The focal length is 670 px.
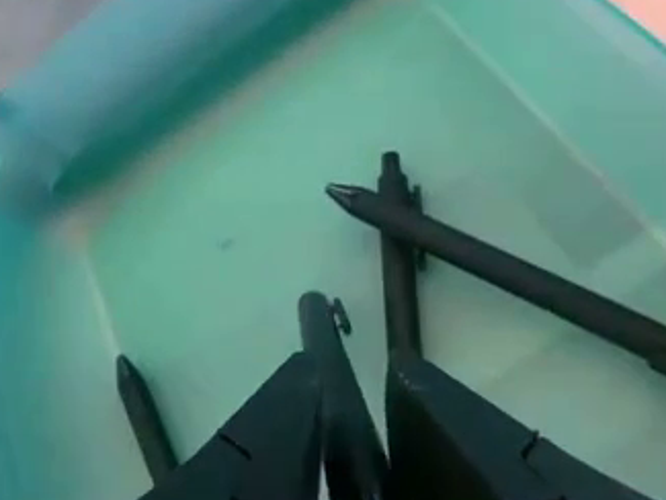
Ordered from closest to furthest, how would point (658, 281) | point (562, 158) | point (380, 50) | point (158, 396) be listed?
point (658, 281)
point (562, 158)
point (158, 396)
point (380, 50)

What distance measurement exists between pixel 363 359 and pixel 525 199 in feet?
0.228

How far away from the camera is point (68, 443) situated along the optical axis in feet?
0.698

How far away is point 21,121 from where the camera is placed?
23.7 centimetres

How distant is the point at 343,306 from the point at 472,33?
106 millimetres

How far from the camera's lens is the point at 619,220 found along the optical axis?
0.635 feet

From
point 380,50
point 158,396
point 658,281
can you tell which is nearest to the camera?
point 658,281

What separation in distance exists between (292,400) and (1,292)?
0.182 m

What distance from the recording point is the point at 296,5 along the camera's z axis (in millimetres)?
257

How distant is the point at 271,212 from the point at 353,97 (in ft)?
0.172

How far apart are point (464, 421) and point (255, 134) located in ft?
0.653

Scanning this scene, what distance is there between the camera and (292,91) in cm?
26.3

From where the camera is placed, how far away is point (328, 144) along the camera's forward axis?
0.245m

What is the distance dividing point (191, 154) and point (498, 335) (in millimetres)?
145

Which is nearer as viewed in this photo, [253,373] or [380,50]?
[253,373]

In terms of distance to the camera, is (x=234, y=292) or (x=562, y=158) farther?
(x=234, y=292)

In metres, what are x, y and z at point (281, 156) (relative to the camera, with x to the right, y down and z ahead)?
(-0.020, -0.035, 0.251)

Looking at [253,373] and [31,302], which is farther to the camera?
[31,302]

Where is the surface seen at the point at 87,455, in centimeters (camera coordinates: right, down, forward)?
(-8.3, 6.9, 21.4)

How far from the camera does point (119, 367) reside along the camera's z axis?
0.770 feet

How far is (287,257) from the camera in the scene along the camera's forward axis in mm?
233

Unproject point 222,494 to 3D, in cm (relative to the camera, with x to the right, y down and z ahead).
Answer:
(-1.1, 2.3, 6.1)

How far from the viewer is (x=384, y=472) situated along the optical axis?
0.095 m
